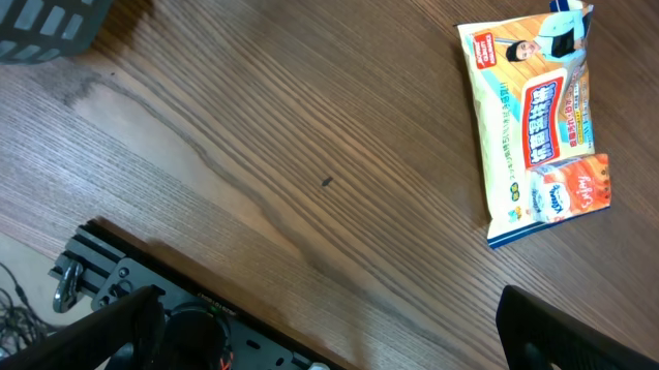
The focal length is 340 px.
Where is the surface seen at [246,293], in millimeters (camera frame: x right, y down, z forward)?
(-90, 117, 363)

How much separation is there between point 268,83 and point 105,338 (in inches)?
11.04

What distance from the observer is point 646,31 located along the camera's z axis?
0.341m

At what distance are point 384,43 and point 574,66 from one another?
0.175 metres

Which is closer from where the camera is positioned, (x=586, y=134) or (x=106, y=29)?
(x=106, y=29)

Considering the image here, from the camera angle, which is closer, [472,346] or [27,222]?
[27,222]

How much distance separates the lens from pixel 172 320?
33.0 cm

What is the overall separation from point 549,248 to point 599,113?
0.157m

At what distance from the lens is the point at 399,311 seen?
38.2cm

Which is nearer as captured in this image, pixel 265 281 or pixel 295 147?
pixel 295 147

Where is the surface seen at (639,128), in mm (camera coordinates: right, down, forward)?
(339, -62, 361)

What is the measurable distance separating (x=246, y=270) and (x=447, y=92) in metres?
0.277

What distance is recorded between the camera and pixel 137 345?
0.084 meters

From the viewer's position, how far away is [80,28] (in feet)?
0.888

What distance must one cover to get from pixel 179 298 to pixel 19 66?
25.7cm

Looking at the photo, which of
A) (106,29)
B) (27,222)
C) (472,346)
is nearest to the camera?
(106,29)

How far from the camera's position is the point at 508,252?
1.239ft

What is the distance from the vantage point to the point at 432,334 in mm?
392

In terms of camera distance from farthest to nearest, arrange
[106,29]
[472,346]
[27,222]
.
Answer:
[472,346], [27,222], [106,29]

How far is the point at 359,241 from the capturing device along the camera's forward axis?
361 mm

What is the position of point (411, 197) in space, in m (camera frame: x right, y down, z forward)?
(0.086, 0.014, 0.355)

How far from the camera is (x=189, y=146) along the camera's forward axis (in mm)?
327

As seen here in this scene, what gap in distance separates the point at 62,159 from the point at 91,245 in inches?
3.42
